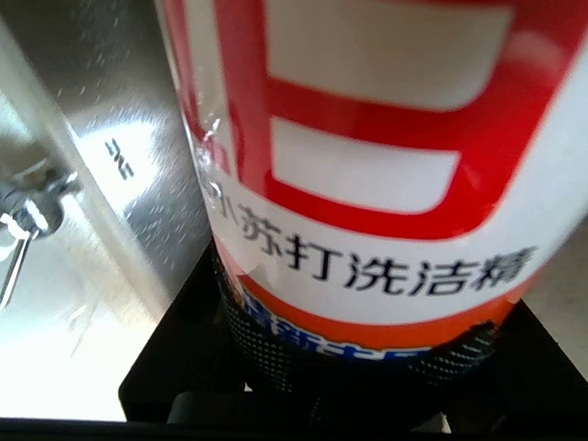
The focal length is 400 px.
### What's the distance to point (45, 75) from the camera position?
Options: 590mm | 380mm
380mm

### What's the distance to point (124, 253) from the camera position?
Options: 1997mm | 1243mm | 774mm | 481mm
481mm

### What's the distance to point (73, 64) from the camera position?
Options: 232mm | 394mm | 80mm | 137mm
394mm

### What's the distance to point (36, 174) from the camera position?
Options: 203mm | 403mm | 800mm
403mm

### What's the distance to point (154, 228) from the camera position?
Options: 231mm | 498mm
498mm

